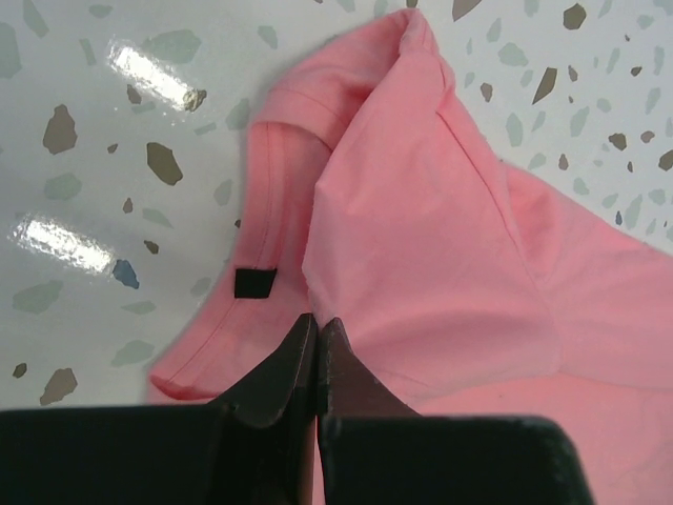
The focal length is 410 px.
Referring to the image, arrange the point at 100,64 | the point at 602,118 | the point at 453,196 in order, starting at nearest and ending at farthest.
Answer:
the point at 100,64
the point at 453,196
the point at 602,118

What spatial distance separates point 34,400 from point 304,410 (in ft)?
0.601

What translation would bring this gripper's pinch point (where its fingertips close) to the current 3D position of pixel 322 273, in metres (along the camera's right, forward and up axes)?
(-0.001, 0.030, 0.017)

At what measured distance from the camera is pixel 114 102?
0.180 metres

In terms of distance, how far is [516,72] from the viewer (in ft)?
0.814

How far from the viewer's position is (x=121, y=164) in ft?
0.608

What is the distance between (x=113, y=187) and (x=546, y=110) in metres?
0.255

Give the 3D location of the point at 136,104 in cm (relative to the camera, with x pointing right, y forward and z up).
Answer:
(-9.3, 18.3, 6.8)

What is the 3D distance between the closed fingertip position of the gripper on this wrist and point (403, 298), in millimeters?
76

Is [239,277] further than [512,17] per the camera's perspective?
No

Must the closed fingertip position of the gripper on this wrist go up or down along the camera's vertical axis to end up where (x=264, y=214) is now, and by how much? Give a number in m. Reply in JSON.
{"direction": "up", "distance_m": 0.046}

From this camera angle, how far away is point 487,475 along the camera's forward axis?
31mm

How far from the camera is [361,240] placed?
0.201m

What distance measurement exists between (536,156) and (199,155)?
0.208 m

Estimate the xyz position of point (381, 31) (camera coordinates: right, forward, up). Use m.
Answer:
(0.019, 0.209, 0.115)

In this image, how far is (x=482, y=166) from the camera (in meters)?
0.235

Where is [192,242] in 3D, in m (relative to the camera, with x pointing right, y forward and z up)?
(-0.075, 0.203, 0.007)

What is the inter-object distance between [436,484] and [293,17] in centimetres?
21.7

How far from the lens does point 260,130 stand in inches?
7.85

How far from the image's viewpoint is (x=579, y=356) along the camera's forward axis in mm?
301

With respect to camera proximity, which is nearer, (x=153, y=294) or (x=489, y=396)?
(x=153, y=294)

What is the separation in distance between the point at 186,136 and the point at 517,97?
19.6cm

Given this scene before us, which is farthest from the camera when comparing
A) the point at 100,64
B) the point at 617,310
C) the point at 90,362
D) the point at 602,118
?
the point at 617,310

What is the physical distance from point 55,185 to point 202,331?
9.4 centimetres

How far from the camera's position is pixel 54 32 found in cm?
16.8

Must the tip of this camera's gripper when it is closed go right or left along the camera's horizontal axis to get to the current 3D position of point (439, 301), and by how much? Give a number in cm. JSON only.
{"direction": "right", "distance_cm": 6.0}

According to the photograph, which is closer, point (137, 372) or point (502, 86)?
point (137, 372)
